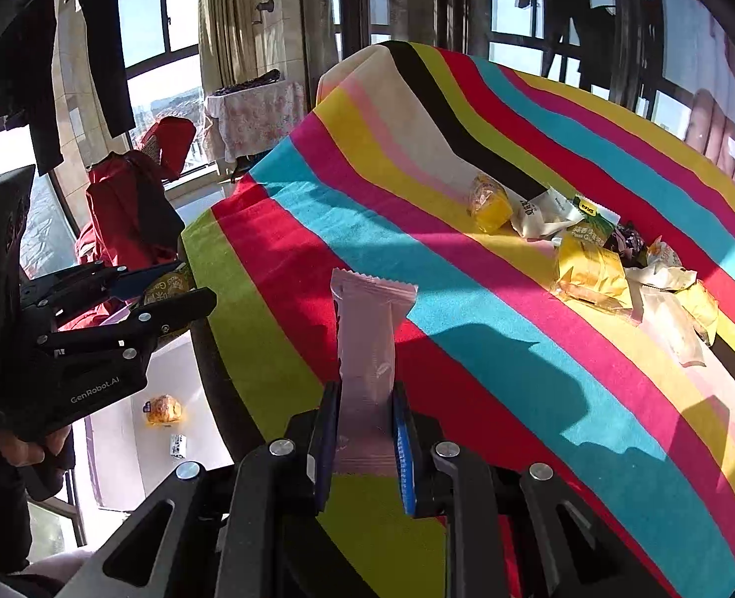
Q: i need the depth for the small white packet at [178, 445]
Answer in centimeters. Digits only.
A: 33
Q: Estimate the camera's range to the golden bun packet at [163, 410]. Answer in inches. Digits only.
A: 13
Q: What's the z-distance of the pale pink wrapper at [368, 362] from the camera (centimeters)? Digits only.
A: 11
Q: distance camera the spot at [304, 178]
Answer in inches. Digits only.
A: 14
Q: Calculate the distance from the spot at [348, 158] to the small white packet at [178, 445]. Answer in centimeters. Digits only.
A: 44
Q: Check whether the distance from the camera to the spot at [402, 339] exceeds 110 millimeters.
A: yes
